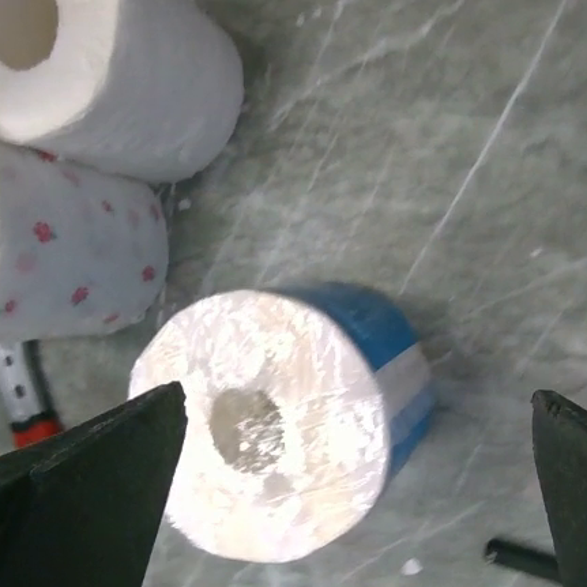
[request] how far from the blue-wrapped paper towel roll @ (296, 361) are the gripper tips right now
[reply] ~7.5 cm
